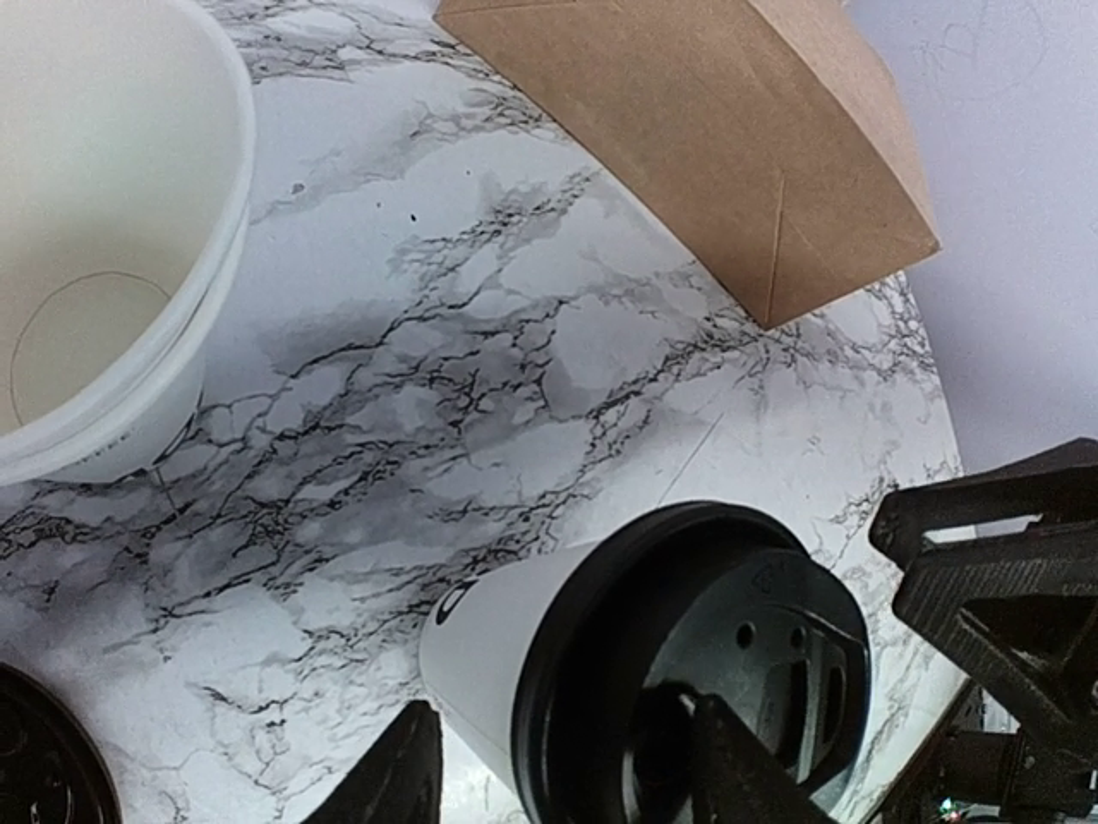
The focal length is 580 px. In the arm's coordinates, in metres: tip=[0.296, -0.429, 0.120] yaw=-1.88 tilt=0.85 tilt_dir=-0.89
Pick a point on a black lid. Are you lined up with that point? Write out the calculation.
Black lid: at (704, 601)
Spot straight below the gripper: (565, 725)
Error right in the image ≈ 0.018 m
Error up in the image ≈ 0.022 m
Image right, in the arm's axes = (cos(yaw), sin(yaw)) = (cos(-1.88), sin(-1.88)) = (-0.304, -0.953)
Image up, in the arm's axes = (-sin(yaw), cos(yaw)) = (0.953, -0.304)
Move = error right × image right + error up × image up = 0.018 × (-0.304, -0.953) + 0.022 × (0.953, -0.304) = (0.015, -0.024) m
Goal = tip + move = (0.296, -0.429) + (0.015, -0.024) = (0.311, -0.453) m
Length of the move = √(0.015² + (-0.024)²) = 0.028 m
Lined up (within 0.02 m)? 0.028 ≥ 0.02, so no
